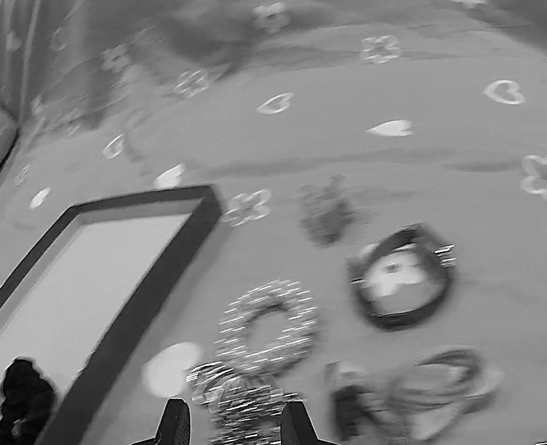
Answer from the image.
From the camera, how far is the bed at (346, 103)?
14.7 inches

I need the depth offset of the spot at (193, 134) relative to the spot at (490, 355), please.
11.4 inches

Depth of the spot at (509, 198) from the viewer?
9.0 inches

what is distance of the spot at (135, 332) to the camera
9.1 inches

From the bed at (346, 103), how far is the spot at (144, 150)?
10.0 inches

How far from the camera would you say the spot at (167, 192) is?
13.6 inches

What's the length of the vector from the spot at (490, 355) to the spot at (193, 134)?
15.3 inches

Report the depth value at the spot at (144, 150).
18.4 inches

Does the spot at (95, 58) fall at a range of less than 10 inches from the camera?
no

